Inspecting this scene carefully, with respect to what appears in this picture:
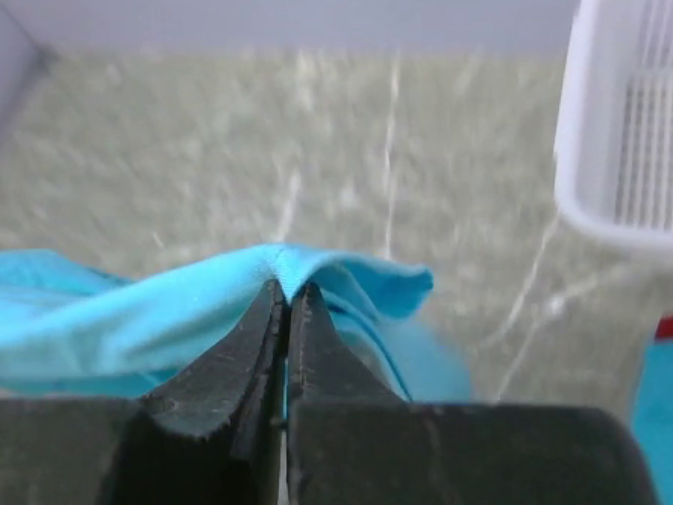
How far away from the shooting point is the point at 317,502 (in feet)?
0.102

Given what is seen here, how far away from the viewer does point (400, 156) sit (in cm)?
60.7

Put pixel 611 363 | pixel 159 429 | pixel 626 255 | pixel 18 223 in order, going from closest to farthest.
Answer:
pixel 159 429
pixel 611 363
pixel 626 255
pixel 18 223

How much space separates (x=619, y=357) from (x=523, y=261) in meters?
0.106

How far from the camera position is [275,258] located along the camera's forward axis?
0.499ft

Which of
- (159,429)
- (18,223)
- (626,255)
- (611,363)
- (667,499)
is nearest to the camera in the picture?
(159,429)

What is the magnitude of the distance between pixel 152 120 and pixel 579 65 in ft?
1.648

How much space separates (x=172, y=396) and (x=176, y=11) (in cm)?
73.8

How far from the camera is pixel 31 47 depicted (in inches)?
34.79

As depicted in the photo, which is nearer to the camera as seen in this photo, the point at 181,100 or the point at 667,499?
the point at 667,499

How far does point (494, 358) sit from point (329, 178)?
0.247m

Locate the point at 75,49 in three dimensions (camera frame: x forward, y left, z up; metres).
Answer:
(0.853, 0.389, 0.302)

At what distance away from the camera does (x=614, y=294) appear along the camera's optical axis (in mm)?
491

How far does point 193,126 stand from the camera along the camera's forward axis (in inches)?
27.97

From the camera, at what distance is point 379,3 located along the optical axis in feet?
2.032

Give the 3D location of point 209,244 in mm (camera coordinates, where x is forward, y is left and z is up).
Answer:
(625, 134, 8)

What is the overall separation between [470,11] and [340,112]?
17.0 cm

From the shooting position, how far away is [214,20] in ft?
2.354

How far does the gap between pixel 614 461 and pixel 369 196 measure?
56.9 cm

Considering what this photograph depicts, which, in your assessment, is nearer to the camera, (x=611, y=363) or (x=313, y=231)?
(x=611, y=363)

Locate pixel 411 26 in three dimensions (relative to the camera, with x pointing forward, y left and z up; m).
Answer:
(0.637, -0.081, 0.245)

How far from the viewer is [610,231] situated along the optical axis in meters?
0.404

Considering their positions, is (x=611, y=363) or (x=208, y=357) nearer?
(x=208, y=357)
